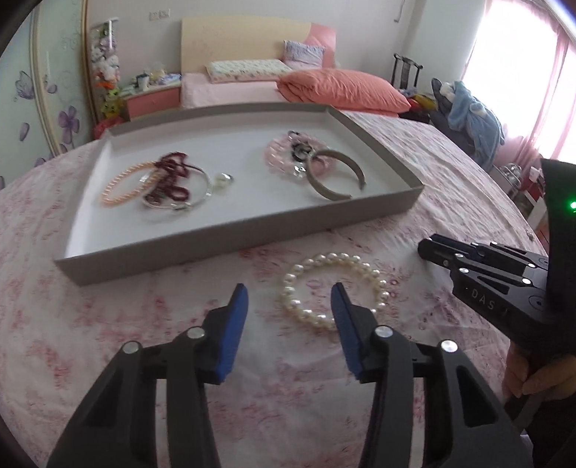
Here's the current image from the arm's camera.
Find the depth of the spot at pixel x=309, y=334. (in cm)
Roughly 13.1 centimeters.
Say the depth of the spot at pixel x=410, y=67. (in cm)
About 182.2 centimeters.
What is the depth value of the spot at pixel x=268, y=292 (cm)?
14.5 centimeters or so.
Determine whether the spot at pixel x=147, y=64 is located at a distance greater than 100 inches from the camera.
no
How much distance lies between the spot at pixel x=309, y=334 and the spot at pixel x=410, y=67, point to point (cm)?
The distance is about 296.4 centimeters.
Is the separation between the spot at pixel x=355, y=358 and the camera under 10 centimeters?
yes
